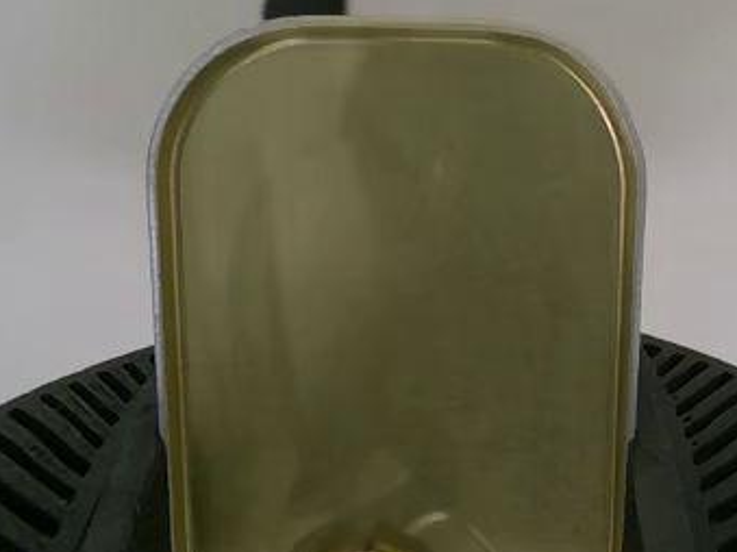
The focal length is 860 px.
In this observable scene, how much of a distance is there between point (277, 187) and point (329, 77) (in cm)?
1.3

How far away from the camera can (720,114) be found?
0.194m

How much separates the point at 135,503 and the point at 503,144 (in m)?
0.053

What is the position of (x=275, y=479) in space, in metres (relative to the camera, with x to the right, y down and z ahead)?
(-0.010, 0.023, 0.096)

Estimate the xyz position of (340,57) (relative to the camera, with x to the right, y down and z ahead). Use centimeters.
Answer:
(-0.3, -2.3, 9.2)

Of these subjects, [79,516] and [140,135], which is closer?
[79,516]

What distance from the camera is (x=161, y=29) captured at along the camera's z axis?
0.205m

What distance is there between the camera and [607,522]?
9.2cm

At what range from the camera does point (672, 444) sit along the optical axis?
90 mm

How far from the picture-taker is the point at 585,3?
0.196 metres

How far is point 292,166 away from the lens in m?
0.094

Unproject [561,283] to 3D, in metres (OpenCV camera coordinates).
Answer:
(0.021, 0.001, 0.091)

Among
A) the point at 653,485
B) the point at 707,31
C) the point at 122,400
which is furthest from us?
the point at 707,31

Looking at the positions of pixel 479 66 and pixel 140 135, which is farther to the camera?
pixel 140 135

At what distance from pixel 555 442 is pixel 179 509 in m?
0.043

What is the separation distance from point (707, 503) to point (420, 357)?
3.3cm

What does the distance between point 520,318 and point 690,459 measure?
0.93 inches

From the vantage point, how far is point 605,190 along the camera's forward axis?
9.0 centimetres

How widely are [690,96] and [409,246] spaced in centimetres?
12.9

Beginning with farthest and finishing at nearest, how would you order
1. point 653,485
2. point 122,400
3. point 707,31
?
1. point 707,31
2. point 122,400
3. point 653,485

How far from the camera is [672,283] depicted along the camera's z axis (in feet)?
0.641

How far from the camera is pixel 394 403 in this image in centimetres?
9.4
